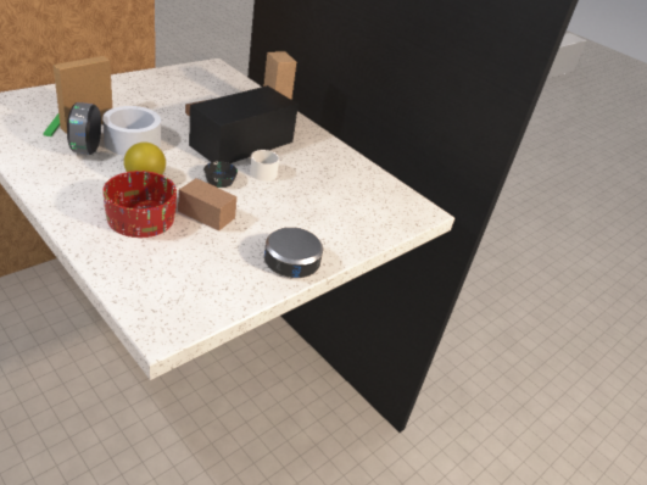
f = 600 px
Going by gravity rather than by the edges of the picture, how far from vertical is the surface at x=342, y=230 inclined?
90°
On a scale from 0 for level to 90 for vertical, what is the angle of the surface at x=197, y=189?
1°
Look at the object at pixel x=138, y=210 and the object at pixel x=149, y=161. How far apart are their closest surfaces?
2.1 cm
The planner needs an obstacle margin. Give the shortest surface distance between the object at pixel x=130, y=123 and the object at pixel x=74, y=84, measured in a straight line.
3.4 cm
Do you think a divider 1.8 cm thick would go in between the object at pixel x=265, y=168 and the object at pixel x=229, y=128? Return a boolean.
True
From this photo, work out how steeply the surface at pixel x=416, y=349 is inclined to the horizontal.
90°
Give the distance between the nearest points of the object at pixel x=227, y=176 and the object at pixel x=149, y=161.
6.2 cm
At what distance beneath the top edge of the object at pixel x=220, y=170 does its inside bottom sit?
1.8 cm
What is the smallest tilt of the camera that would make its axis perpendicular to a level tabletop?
52°
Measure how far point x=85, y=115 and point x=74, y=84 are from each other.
9.3 cm
